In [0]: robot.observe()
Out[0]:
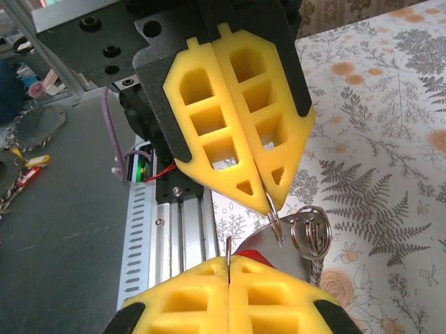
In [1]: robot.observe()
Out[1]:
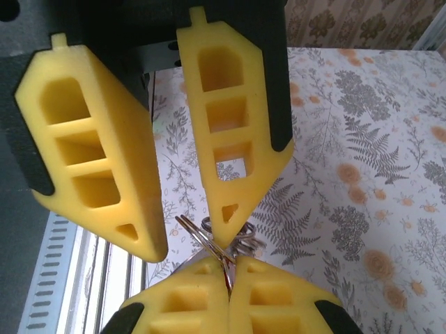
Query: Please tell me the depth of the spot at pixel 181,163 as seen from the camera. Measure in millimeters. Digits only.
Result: 431
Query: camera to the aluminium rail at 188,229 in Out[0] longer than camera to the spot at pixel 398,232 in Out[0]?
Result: Yes.
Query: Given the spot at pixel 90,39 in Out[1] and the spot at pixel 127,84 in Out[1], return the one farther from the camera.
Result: spot at pixel 127,84 in Out[1]
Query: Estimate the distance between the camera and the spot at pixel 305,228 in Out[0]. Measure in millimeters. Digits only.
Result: 111
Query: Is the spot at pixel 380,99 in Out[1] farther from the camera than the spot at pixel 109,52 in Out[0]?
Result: Yes.
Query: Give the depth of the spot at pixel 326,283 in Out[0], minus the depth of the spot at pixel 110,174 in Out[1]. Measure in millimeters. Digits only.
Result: 205
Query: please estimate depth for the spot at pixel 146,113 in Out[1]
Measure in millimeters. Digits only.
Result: 116
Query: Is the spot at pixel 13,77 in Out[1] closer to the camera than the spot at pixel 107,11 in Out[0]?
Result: Yes.
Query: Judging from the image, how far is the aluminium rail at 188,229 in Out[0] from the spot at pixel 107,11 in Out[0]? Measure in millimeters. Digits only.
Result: 310
